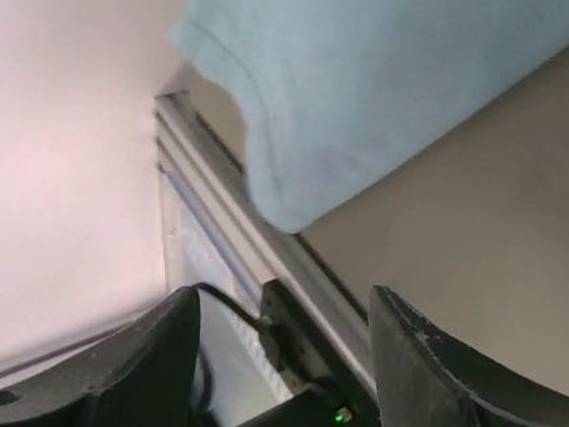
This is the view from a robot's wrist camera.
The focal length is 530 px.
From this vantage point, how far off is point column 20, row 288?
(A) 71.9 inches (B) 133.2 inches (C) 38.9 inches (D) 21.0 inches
(D) 21.0 inches
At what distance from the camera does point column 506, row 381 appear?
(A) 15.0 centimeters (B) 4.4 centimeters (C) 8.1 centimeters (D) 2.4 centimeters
(C) 8.1 centimeters
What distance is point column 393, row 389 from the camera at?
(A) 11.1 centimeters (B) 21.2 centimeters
(A) 11.1 centimeters
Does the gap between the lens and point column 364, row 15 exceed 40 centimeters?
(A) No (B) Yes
(A) No
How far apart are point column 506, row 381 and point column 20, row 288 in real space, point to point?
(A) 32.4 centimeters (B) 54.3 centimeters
(B) 54.3 centimeters
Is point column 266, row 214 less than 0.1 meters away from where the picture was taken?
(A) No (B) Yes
(A) No
